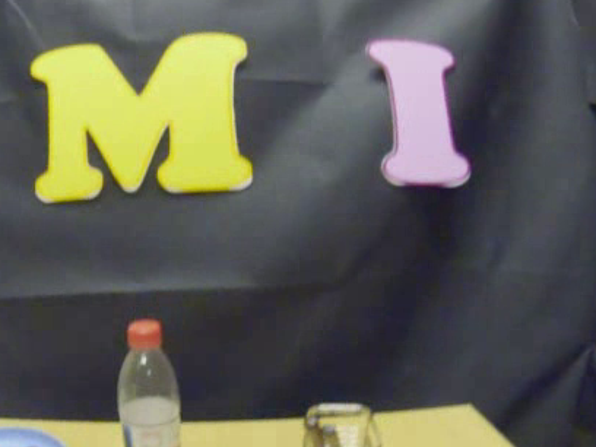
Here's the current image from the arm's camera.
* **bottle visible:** Yes
